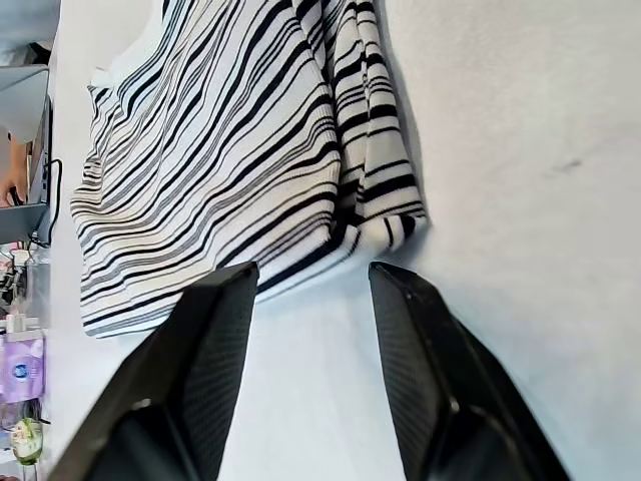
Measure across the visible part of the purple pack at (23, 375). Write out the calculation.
Real span ≈ 12.7 cm
Edge pixels: (22, 333), (24, 400)
Span in pixels = sqrt((24 - 22)^2 + (400 - 333)^2) = 67 px
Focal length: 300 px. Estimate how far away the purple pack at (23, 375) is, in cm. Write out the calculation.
Distance = focal length * real span / span in pixels = 300 * 12.7 / 67 = 56.9 cm
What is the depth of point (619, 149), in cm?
7.3
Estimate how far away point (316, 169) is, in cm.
11.4
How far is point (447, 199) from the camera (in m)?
0.097
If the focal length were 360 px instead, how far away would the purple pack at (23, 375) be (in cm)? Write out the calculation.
Distance = focal length * real span / span in pixels = 360 * 12.7 / 67 = 68.2 cm
